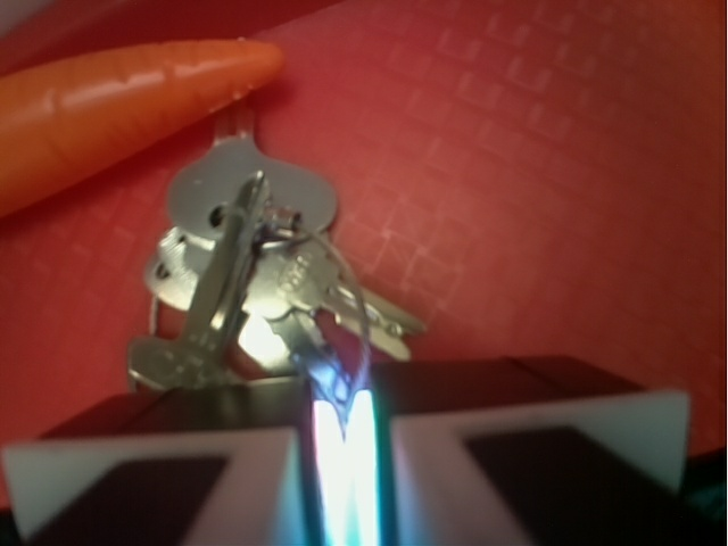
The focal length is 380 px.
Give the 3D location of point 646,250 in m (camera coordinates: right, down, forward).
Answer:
(0.062, -0.006, 0.073)

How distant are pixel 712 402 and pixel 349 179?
3.58 inches

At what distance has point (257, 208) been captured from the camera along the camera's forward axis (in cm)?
7.4

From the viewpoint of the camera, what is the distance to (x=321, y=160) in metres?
0.078

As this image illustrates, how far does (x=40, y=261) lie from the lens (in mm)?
82

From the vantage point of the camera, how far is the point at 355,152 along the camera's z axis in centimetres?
7.7

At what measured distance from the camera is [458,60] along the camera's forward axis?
0.251ft

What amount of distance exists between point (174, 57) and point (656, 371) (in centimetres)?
11.4

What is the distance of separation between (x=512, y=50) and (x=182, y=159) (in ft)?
0.243

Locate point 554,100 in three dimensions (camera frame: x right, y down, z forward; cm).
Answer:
(4.4, -3.7, 7.5)

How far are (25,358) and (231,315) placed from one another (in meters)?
0.055

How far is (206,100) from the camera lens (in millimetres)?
70

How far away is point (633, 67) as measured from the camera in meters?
0.074

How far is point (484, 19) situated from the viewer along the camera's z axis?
7.6 centimetres

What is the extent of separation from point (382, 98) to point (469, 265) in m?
0.039

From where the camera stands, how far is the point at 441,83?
3.02 inches

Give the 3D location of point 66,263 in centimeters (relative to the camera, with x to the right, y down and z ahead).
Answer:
(-6.3, -0.3, 8.1)

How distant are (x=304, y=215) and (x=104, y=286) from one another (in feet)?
0.156
